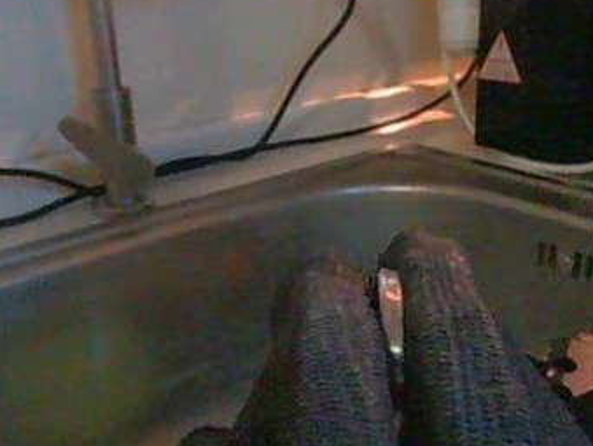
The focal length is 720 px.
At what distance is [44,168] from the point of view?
0.497m

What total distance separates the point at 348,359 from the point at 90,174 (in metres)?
0.475

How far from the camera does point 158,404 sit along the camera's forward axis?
1.642 feet

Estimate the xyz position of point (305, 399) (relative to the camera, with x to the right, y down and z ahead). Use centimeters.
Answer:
(0.1, 1.7, 6.5)

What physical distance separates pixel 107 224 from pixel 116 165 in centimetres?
4.6

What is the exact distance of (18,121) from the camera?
1.590 ft

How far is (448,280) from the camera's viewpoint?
8.3 cm

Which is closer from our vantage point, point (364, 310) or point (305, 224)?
point (364, 310)

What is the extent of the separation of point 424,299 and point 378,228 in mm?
483

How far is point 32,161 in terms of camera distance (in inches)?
19.58

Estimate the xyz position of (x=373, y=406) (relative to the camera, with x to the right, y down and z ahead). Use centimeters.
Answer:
(0.7, 1.7, 6.5)

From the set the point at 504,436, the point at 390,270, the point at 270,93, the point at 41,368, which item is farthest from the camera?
the point at 270,93

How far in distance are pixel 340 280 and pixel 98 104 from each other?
1.404 ft

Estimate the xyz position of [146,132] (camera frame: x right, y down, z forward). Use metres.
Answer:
(-0.119, -0.071, 0.558)

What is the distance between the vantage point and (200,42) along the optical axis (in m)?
0.563

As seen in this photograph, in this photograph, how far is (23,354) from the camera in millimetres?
429

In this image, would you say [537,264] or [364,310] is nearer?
[364,310]

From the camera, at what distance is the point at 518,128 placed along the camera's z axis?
579 mm

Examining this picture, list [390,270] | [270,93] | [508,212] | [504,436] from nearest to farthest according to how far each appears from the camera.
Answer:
1. [504,436]
2. [390,270]
3. [508,212]
4. [270,93]

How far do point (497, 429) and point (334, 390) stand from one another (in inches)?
0.59

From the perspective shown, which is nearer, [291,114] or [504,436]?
[504,436]

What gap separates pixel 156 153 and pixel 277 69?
0.448 feet

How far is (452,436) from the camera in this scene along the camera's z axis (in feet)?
0.202
